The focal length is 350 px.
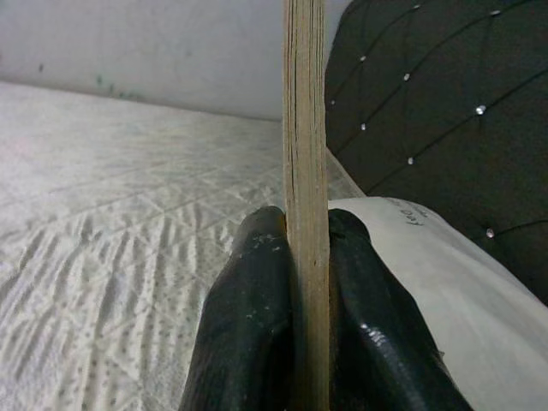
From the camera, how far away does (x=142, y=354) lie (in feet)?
1.60

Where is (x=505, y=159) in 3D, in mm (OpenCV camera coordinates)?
(418, -85, 630)

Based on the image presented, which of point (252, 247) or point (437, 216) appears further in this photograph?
point (437, 216)

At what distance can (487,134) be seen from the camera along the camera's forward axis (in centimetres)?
67.0

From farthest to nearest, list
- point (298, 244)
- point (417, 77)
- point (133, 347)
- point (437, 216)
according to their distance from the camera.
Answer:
1. point (417, 77)
2. point (437, 216)
3. point (133, 347)
4. point (298, 244)

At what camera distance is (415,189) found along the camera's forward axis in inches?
33.28

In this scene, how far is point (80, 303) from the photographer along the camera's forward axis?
0.54 m

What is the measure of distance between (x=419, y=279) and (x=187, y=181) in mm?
616

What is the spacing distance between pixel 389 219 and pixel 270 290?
609 mm

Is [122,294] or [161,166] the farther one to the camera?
[161,166]

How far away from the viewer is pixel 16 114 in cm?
102.1

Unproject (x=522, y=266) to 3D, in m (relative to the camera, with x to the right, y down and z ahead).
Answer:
(0.415, 0.102, 0.583)

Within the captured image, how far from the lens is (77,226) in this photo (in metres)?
0.68

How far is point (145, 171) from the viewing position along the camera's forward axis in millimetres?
900

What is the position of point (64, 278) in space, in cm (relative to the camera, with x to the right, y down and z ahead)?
(-34.7, 11.9, 56.7)

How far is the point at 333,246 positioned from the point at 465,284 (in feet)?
1.65

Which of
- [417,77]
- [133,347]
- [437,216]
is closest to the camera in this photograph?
[133,347]

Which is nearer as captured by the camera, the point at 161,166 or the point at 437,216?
the point at 437,216

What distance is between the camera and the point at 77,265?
23.42 inches

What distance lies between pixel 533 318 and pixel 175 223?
63.7cm

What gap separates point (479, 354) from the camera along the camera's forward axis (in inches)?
16.20

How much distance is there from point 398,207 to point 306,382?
656mm

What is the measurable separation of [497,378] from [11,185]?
0.92 metres
